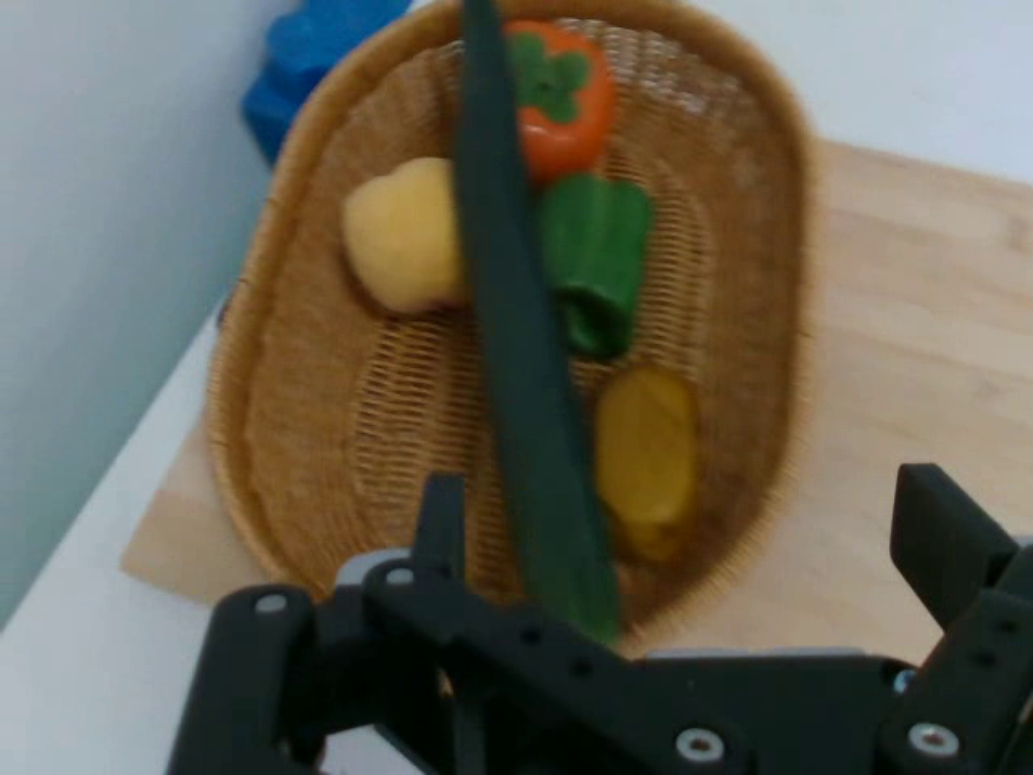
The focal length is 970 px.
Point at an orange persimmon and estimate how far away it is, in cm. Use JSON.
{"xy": [564, 97], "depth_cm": 50.3}
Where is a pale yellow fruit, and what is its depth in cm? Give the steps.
Location: (404, 233)
Edge pixels: (392, 171), (410, 313)
Apparent size = sqrt((410 - 392)^2 + (313 - 171)^2) = 143 px
Physical size ≈ 7.0 cm
Depth = focal length * physical size / apparent size = 970 * 7.0 / 143 = 47.5 cm
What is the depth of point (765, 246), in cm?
49.7
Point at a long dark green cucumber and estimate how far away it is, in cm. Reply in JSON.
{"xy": [526, 373], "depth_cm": 39.7}
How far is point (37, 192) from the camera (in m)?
0.511
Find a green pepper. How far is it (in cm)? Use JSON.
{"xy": [601, 257], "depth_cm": 46.0}
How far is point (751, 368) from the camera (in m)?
0.480
